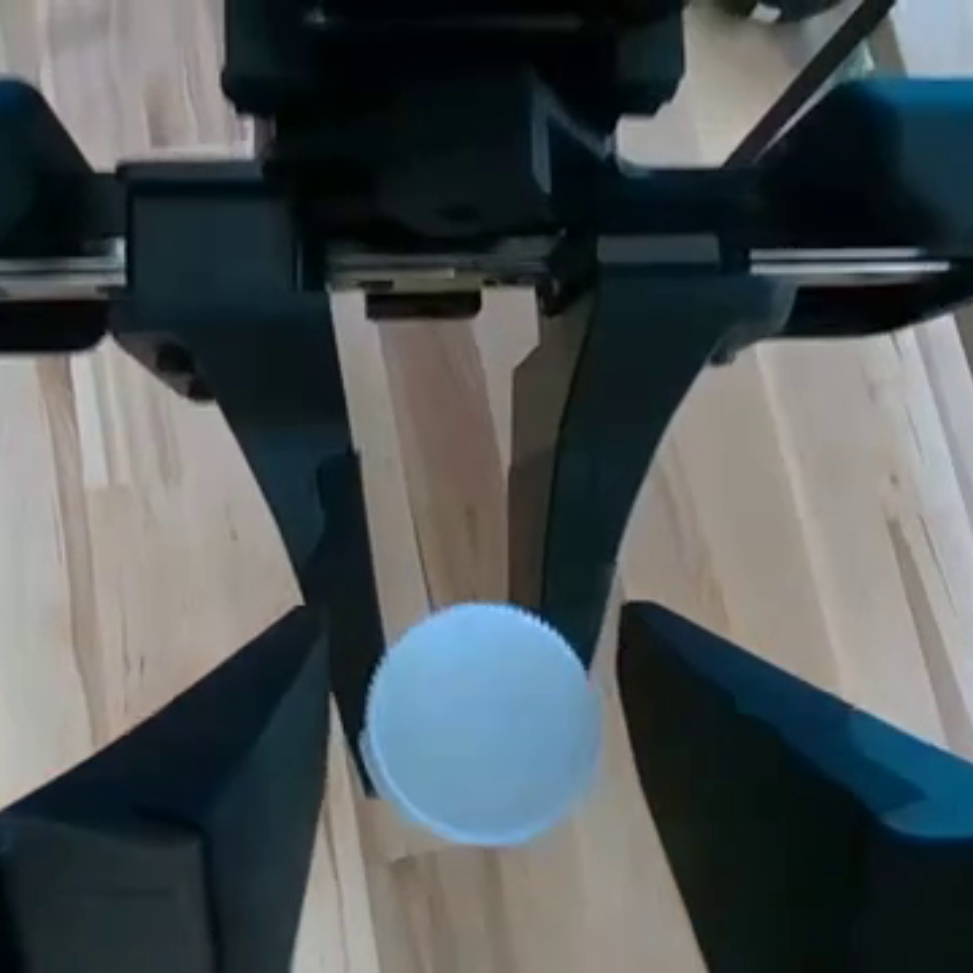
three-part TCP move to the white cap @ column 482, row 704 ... Left 0.2 cm, down 0.1 cm and back 1.3 cm
